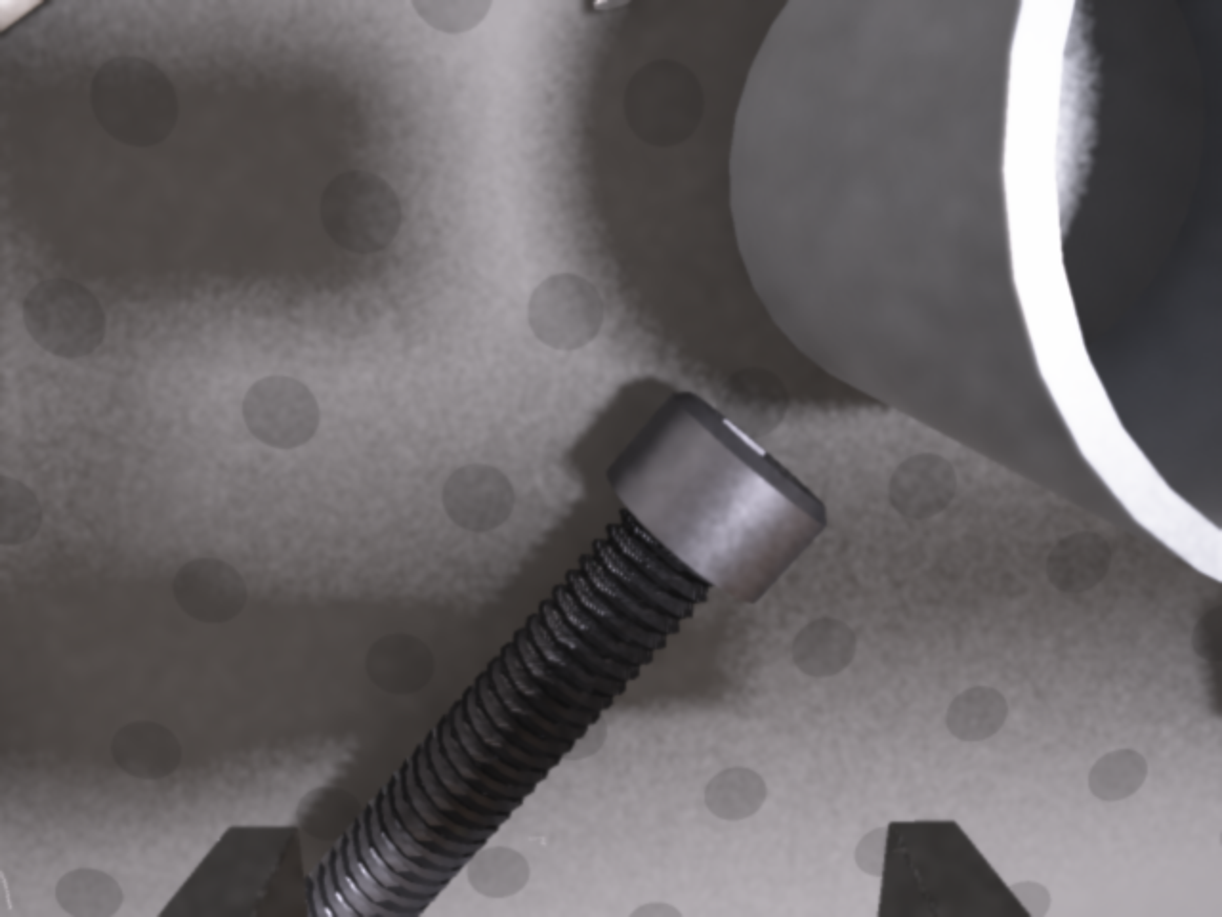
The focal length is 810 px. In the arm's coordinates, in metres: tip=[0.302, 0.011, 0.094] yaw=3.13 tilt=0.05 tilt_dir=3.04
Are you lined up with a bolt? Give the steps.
Bolt: at (575, 654)
Going straight down, the gripper lands at: (581, 664)
Offset right in the image ~ -0.001 m
Offset up in the image ~ 0.016 m
Image right, in the arm's axes = (cos(yaw), sin(yaw)) = (cos(3.13), sin(3.13)) = (-1.000, 0.012)
Image up, in the arm's axes = (-sin(yaw), cos(yaw)) = (-0.012, -1.000)
Move = offset right * image right + offset up * image up = -0.001 * (-1.000, 0.012) + 0.016 * (-0.012, -1.000) = (0.001, -0.016) m
Goal = tip + move = (0.302, 0.011) + (0.001, -0.016) = (0.303, -0.005) m
Distance to move = sqrt(0.001**2 + (-0.016)**2) = 0.016 m
Lined up (within 0.02 m)? 0.016 < 0.02, so yes
